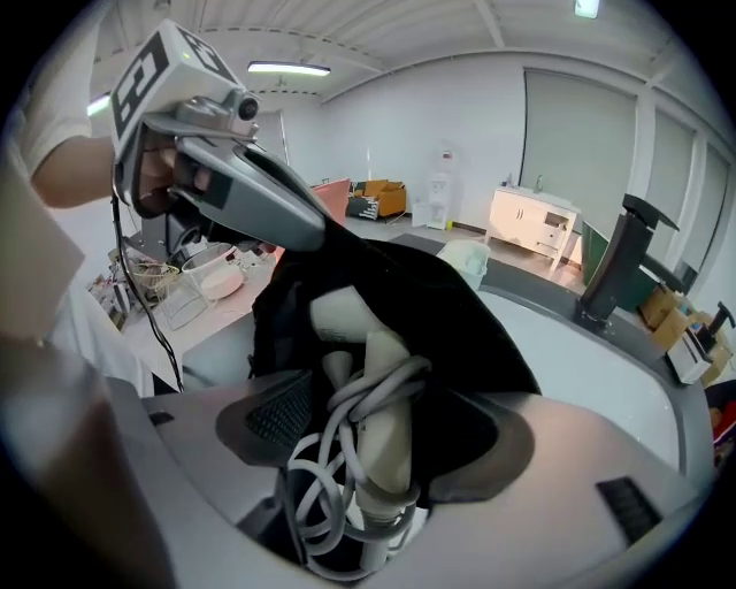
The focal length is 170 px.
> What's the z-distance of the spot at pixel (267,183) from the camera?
0.08 m
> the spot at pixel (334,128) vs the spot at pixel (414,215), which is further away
the spot at pixel (334,128)
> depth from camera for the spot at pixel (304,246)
0.10 m
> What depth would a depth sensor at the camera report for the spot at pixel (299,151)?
3.31 m
